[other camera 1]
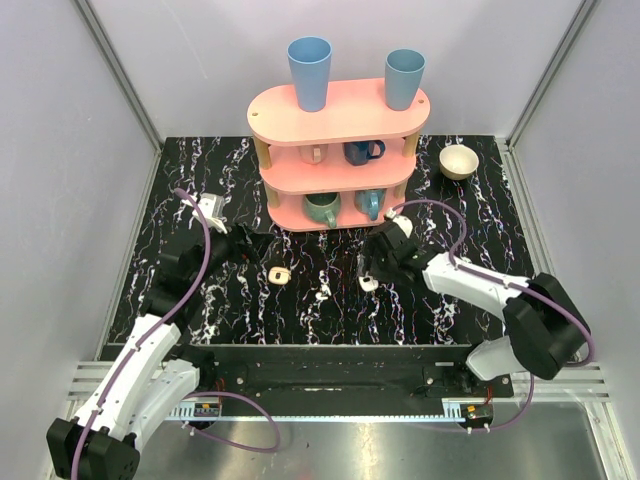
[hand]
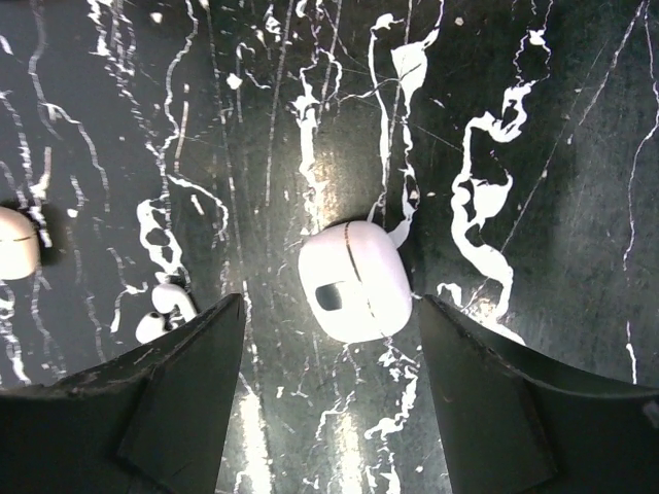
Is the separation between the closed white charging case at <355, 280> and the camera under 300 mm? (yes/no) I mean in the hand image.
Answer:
yes
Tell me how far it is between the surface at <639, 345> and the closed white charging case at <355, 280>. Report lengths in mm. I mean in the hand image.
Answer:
119 mm
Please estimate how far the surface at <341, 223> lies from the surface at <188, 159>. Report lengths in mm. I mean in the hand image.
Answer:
86 mm
